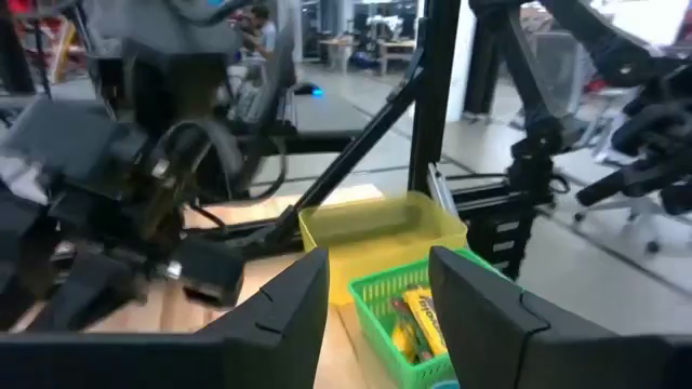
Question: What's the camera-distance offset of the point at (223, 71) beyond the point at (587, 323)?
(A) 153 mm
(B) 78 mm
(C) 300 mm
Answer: (A) 153 mm

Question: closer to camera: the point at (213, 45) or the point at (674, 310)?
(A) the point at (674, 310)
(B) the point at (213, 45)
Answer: (B) the point at (213, 45)

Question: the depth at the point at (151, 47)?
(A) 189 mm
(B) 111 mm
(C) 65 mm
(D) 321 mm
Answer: (A) 189 mm

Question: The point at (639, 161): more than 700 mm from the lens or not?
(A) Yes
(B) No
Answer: (B) No

